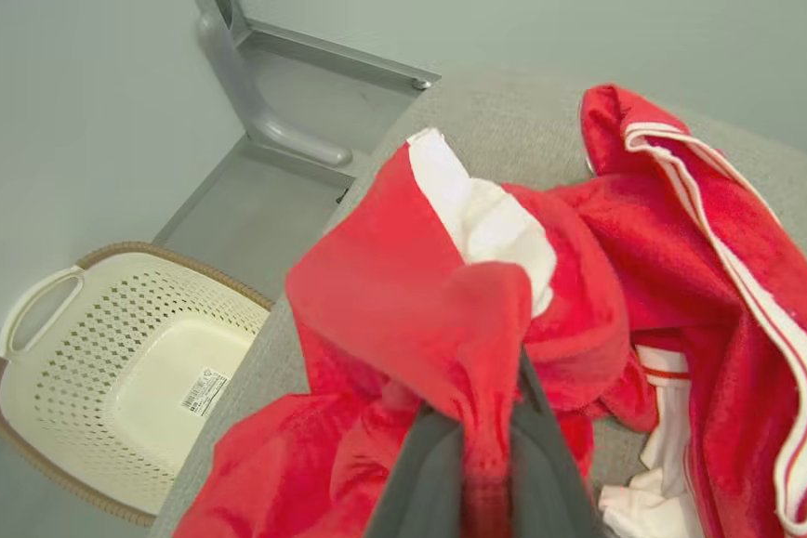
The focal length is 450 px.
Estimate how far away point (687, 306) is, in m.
0.19
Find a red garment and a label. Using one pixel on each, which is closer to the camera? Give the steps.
Red garment: pixel (683, 272), depth ≈ 17.7 cm
Label: pixel (208, 384), depth ≈ 63.4 cm
Depths: 17.7 < 63.4
Closer to the camera: red garment
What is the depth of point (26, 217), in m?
0.44
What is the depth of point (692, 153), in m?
0.18
